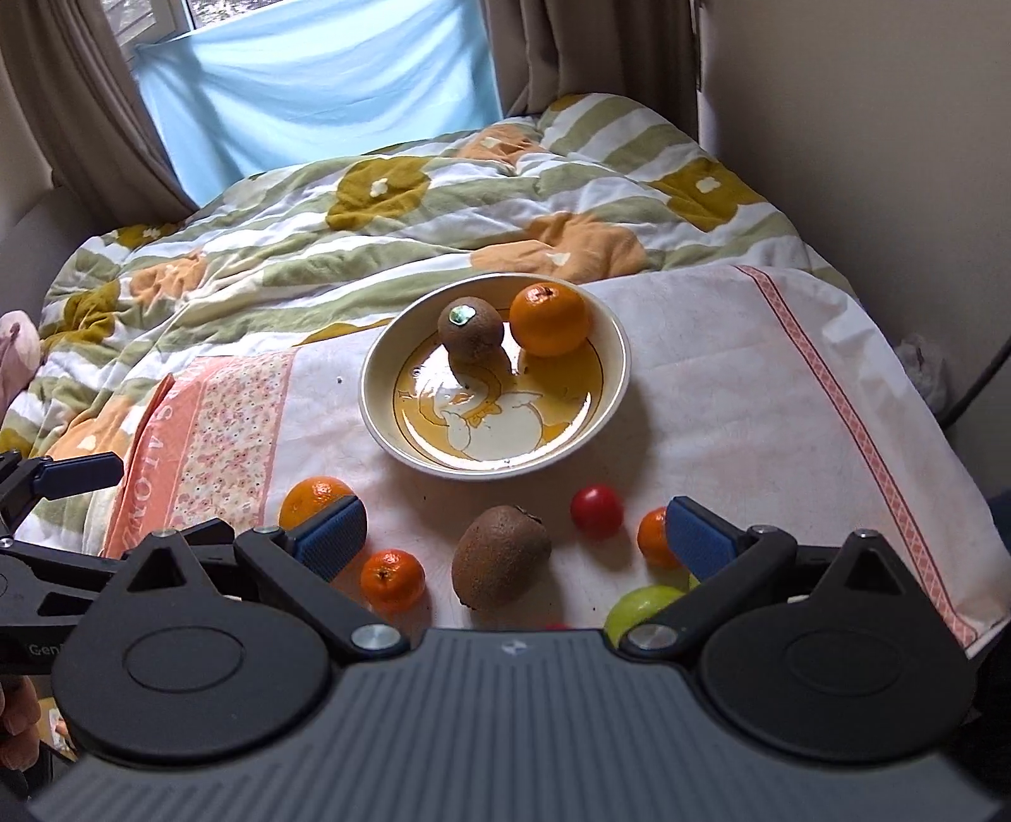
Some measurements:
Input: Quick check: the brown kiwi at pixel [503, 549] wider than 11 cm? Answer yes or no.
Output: no
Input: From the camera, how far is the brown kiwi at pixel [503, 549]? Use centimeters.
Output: about 24.3 cm
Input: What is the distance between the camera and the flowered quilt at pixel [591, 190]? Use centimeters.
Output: about 82.9 cm
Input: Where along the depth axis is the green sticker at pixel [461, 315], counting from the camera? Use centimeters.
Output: about 35.9 cm
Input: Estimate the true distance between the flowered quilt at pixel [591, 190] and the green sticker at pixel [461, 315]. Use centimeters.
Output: about 60.1 cm
